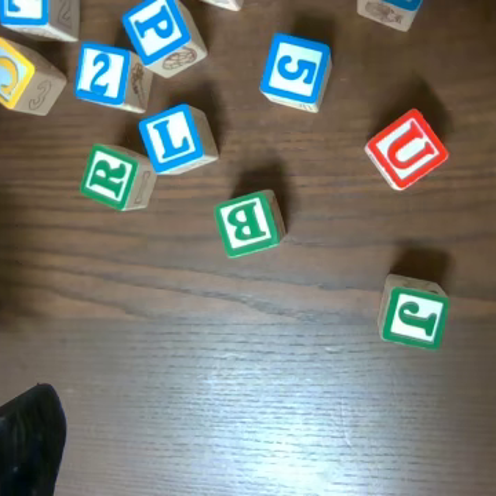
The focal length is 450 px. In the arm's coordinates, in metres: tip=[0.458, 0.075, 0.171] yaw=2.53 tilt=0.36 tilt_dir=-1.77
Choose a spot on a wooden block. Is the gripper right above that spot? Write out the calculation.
Wooden block: pixel (18, 76)
Going straight down, the gripper lands at: (321, 275)
Gap right in the image ≈ -0.167 m
Gap up in the image ≈ 0.113 m
Image right, in the arm's axes = (cos(yaw), sin(yaw)) = (cos(2.53), sin(2.53)) = (-0.819, 0.574)
Image up, in the arm's axes = (-sin(yaw), cos(yaw)) = (-0.574, -0.819)
Move = gap right × image right + gap up × image up = -0.167 × (-0.819, 0.574) + 0.113 × (-0.574, -0.819) = (0.072, -0.188) m
Target = tip + move = (0.458, 0.075) + (0.072, -0.188) = (0.530, -0.113) m
Length of the move = √(0.072² + (-0.188)²) = 0.201 m
Lined up (within 0.02 m)? 0.201 ≥ 0.02, so no
